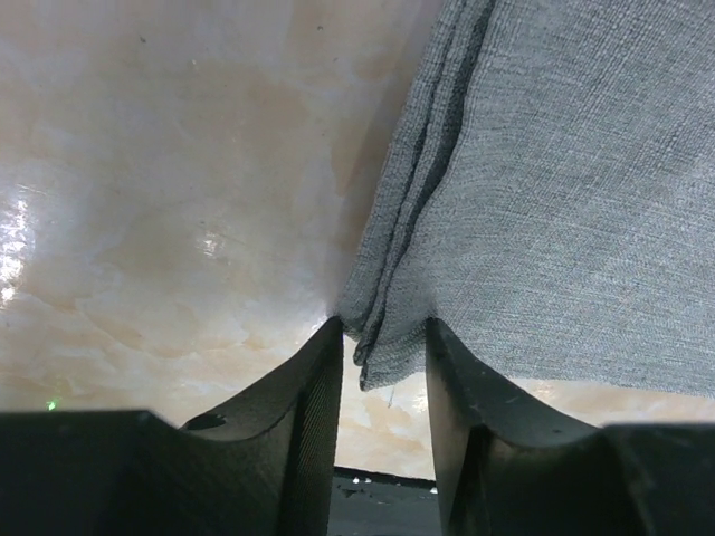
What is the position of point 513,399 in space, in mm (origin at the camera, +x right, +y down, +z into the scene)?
(28, 23, 84)

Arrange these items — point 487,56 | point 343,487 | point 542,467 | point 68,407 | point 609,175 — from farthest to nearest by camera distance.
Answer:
point 343,487
point 68,407
point 609,175
point 487,56
point 542,467

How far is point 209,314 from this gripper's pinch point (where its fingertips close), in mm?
54

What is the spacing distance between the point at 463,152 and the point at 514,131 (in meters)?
0.013

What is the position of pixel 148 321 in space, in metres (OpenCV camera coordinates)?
(-0.064, 0.016, 0.150)

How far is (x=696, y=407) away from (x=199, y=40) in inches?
9.49

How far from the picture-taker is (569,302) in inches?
5.96

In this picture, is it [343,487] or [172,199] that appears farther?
[343,487]

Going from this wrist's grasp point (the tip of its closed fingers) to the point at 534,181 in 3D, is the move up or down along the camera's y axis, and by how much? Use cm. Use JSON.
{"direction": "up", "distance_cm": 4.2}

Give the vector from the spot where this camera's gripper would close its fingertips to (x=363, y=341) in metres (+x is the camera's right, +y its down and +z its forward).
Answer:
(-0.006, 0.004, 0.005)

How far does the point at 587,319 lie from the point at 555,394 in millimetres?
51

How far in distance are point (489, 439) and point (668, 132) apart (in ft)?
0.319

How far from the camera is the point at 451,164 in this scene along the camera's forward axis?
0.383 ft

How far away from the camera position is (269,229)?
13.0cm

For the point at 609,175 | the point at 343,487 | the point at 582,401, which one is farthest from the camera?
the point at 343,487

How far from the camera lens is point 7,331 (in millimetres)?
149

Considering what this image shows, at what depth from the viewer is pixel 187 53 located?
0.329ft

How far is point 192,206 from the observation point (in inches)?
4.90

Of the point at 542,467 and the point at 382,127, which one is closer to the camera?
the point at 542,467

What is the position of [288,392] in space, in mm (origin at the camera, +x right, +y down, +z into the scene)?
(-12, 23, 89)

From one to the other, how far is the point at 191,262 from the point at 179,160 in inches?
1.26

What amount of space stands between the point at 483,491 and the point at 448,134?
0.078 meters

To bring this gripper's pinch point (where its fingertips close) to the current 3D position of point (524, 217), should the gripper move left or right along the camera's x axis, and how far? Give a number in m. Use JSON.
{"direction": "right", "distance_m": 0.037}

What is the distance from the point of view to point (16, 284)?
0.451 ft

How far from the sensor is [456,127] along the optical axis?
11.1 cm

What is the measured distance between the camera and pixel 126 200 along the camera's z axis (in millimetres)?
122
